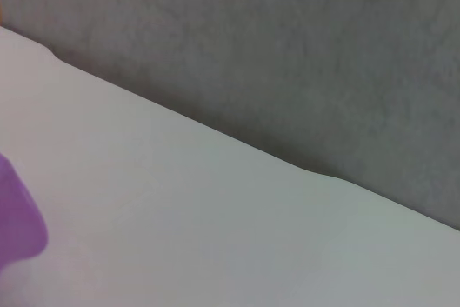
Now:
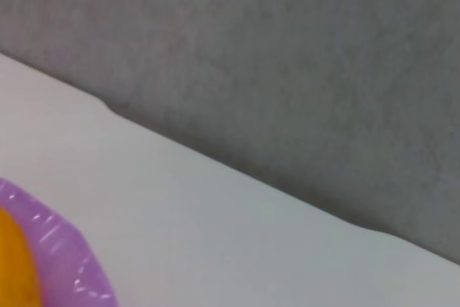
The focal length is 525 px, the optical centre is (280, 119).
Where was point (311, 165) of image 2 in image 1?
[263, 112]
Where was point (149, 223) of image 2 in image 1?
[91, 163]
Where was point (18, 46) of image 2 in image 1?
out of view
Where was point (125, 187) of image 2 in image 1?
[68, 129]
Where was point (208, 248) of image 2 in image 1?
[152, 188]
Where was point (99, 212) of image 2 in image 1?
[38, 152]
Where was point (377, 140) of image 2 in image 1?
[327, 86]
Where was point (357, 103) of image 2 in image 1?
[308, 49]
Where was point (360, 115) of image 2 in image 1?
[311, 61]
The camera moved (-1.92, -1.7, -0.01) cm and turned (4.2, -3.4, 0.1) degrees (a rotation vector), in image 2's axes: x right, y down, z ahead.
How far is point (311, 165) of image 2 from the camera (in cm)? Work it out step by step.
Same point in image 1: (263, 112)
Lens distortion: small
With the camera's turn undone = (263, 112) rotated by (-4.2, 3.4, -0.1) degrees = (294, 151)
Shift in x = 294 - 311 = -17 px
Pixels from centre = 294 - 280 = 14 px
Depth = (focal length * move right - pixels from centre * move ahead) / shift = (525 * (-1.92) - 14 * (-0.01)) / (-17) = (-1008 - (-0.14)) / (-17) = -1007.86 / (-17) = 59.3 cm
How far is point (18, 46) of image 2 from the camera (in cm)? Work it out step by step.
Same point in image 1: out of view, so can't triangulate
Depth ~ 75.2 cm
